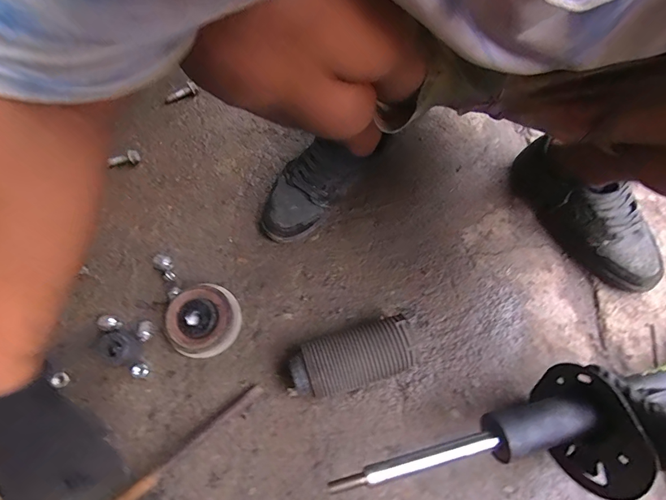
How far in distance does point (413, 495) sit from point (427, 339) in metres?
0.196

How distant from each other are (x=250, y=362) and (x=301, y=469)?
151 mm

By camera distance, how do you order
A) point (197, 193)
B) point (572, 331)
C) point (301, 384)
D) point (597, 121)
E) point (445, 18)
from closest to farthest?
point (445, 18), point (597, 121), point (301, 384), point (572, 331), point (197, 193)

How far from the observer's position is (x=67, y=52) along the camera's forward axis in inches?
6.99

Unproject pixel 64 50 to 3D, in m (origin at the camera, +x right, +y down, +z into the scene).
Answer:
(-0.129, -0.096, 0.176)

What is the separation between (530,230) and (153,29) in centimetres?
58.9

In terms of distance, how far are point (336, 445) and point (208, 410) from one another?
0.582 feet

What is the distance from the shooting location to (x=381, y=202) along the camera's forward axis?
613 mm

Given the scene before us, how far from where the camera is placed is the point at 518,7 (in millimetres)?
200

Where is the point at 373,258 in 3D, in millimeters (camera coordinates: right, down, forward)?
(63, 14, 575)

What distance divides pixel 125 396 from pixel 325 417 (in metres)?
0.271

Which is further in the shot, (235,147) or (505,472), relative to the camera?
(235,147)

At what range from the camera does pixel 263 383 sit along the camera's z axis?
0.507 m

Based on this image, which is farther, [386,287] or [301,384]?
[386,287]

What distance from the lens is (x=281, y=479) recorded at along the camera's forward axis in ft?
1.525

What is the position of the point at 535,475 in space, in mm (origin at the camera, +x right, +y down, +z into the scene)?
(256, 286, 467)

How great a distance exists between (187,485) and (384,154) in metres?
0.561

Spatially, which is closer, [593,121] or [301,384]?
[593,121]

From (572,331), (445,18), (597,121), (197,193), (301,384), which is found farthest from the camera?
(197,193)

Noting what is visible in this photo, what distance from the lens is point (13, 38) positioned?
6.95 inches

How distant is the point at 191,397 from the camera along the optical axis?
0.499 m

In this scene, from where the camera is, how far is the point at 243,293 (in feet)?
1.816

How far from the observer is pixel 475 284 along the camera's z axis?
0.561m
